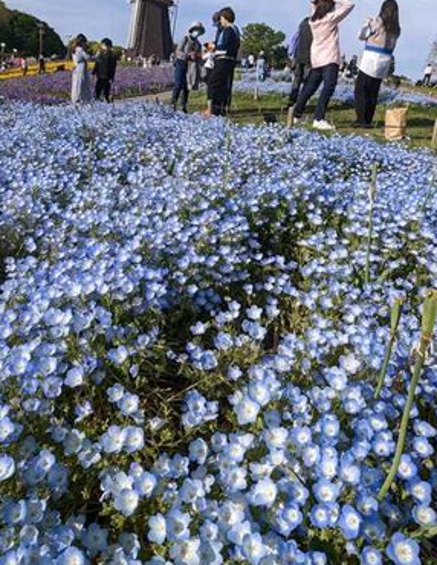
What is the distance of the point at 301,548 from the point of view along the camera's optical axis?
167 cm

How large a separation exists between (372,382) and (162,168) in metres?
3.30

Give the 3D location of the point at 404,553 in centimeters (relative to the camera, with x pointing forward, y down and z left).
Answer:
(152, 73, -50)

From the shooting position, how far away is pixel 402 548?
1.52 meters

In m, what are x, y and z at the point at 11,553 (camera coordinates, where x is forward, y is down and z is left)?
(1.52, 0.73, 0.57)

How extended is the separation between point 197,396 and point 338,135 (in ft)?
18.6

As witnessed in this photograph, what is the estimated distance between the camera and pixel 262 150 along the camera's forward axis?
5081 mm

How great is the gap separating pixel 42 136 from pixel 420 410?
5.15 meters

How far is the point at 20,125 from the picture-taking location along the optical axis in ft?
22.0

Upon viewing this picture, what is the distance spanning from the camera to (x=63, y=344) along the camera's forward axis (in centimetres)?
219

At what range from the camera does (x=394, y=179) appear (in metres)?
4.67

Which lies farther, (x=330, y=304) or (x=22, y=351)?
(x=330, y=304)

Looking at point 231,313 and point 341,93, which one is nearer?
point 231,313

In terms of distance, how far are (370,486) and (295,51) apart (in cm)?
946

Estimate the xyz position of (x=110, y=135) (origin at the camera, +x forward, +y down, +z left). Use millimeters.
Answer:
(6234, -1857, 1356)

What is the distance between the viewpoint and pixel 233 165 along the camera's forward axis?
4.67m

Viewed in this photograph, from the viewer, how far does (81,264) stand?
9.00 ft

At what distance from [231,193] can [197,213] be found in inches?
17.3

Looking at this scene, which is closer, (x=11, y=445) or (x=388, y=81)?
(x=11, y=445)

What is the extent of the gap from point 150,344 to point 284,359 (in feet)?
2.10

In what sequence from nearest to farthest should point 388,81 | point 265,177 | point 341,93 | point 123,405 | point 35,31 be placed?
point 123,405
point 265,177
point 341,93
point 388,81
point 35,31

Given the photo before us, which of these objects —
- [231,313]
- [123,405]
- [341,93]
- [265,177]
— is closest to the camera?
[123,405]

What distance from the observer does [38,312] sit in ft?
7.63
